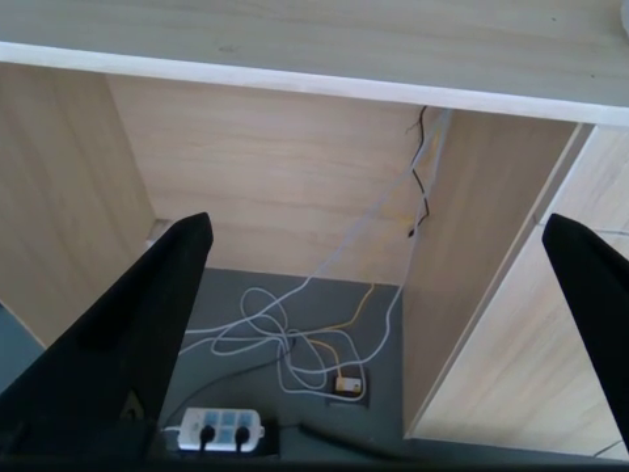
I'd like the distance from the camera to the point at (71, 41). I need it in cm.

Approx. 38.8 centimeters.

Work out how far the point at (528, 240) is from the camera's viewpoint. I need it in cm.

Approx. 48.8 centimeters.

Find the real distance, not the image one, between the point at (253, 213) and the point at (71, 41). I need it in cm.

Approx. 77.8 centimeters.

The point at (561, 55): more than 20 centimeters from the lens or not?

Yep.

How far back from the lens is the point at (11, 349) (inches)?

Approx. 48.9 inches.

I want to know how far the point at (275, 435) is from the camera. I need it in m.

Approx. 1.077 meters.

